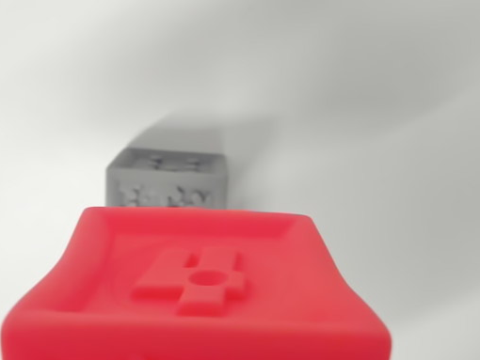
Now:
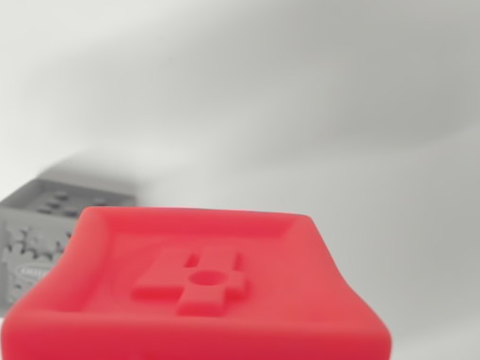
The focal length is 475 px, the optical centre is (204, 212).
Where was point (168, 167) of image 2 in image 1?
[255, 121]
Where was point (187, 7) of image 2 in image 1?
out of view
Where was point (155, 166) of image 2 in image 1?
[243, 122]
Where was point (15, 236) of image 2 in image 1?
[128, 195]
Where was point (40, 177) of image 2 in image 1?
[130, 145]
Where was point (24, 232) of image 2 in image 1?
[137, 191]
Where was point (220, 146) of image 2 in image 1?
[307, 93]
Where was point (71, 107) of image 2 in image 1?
[156, 71]
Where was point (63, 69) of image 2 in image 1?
[147, 33]
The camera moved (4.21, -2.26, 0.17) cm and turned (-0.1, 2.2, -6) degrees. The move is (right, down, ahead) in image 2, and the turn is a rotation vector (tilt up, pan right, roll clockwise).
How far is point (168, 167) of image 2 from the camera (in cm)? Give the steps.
In image 1: (255, 121)
Lens distortion: small
Corrected for the turn = (255, 121) rotated by (0.1, -2.2, 6) degrees = (246, 125)
Shift in x = 246 - 168 = 78 px
Pixels from centre = 246 - 204 = 42 px
Depth = (focal length × move right - pixels from centre × move ahead) / shift = (475 × 4.21 - 42 × 0.17) / 78 = (1999.75 - 7.14) / 78 = 1992.61 / 78 = 25.5 cm
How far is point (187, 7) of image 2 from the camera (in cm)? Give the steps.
In image 1: out of view, so can't triangulate
Depth ≈ 22.9 cm
